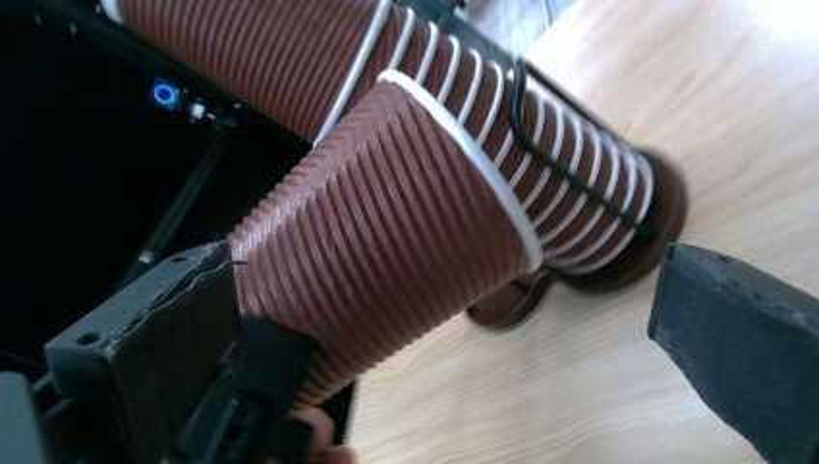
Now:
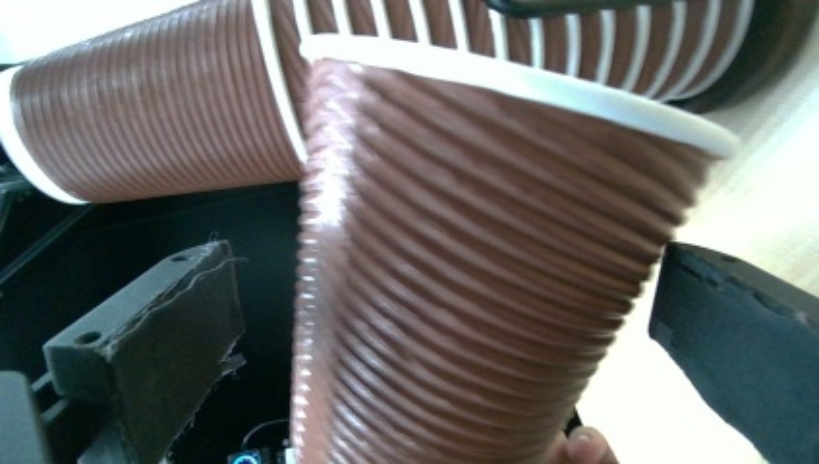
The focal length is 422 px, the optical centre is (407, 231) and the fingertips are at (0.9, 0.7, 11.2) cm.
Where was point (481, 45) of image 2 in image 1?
[490, 147]
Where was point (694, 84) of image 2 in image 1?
[582, 264]
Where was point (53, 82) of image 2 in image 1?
out of view
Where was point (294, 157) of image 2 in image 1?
[323, 119]
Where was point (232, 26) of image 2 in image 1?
[354, 8]
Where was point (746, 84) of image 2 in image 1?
[606, 283]
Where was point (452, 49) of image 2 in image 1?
[473, 138]
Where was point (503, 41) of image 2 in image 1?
[503, 155]
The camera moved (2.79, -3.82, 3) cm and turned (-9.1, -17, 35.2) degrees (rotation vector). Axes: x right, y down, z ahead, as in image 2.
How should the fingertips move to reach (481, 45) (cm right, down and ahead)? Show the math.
In image 1: (490, 147)
Lens distortion: small
With the camera's turn undone = (490, 147) rotated by (9.1, 17, -35.2) degrees = (534, -12)
Disparity in y = -12 − 45 = -57 px
Pixels from centre = -12 − 231 = -243 px
Depth = (focal length × move down − pixels from centre × move ahead) ÷ disparity = (422 × (-3.82) − (-243) × 3) ÷ (-57) = (-1612.04 − (-729)) ÷ (-57) = -883.04 ÷ (-57) = 15.5 cm
Right of the camera = (x − centre x) × depth ÷ focal length = (481 − 407) × 15.5 ÷ 422 = 2.7 cm
Down from the camera = (y − centre y) × depth ÷ focal length = (45 − 231) × 15.5 ÷ 422 = -6.8 cm
Offset = (right, down, depth) − fingertips = (2.7, -6.8, 15.5) − (0.9, 0.7, 11.2) = (1.8, -7.5, 4.3) cm
If I closed now, would that point be between the fingertips? no
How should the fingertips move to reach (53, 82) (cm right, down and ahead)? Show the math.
In image 1: out of view, so can't triangulate
Depth by eye ≈ 15.7 cm
Right of the camera ≈ -13.4 cm
Down from the camera ≈ -5.6 cm
Offset = (right, down, depth) − fingertips = (-13.4, -5.6, 15.7) − (0.9, 0.7, 11.2) = (-14.3, -6.3, 4.5) cm
If I closed now, would that point be between the fingertips? no
